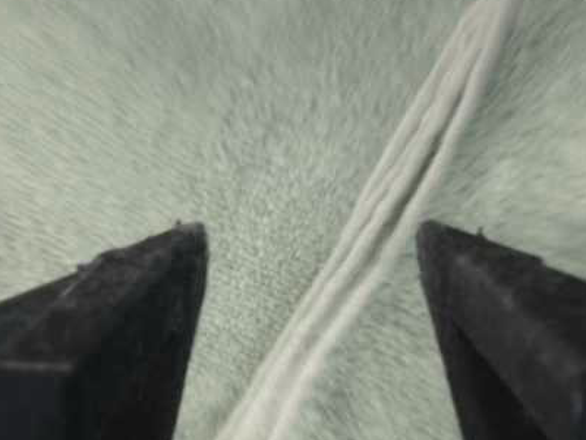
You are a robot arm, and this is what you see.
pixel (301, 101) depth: 21.7 centimeters
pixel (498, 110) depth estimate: 20.9 centimeters
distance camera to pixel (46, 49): 22.6 centimeters
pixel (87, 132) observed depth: 22.7 centimeters
